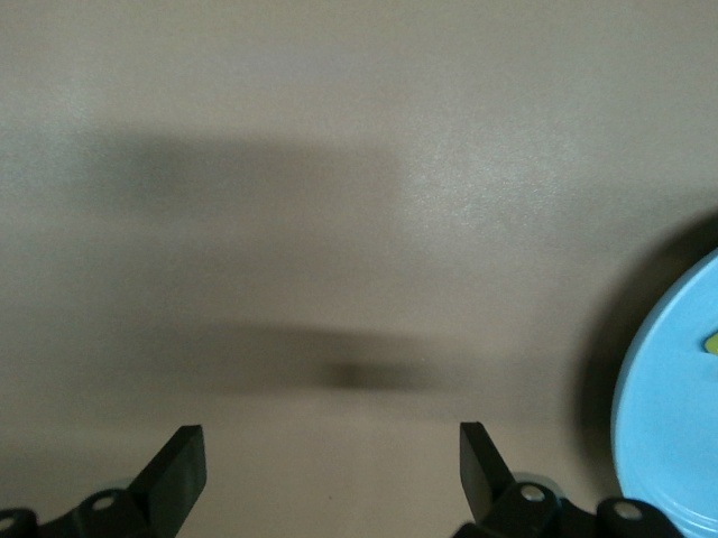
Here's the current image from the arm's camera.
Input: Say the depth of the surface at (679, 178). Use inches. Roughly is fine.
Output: about 8 in
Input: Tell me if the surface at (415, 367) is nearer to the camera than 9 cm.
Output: no
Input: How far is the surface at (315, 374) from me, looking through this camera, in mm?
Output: about 212 mm
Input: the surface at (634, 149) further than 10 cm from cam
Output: yes
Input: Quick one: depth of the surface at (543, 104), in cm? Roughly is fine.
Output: about 19 cm
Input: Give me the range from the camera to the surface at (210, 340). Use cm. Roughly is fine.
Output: about 21 cm
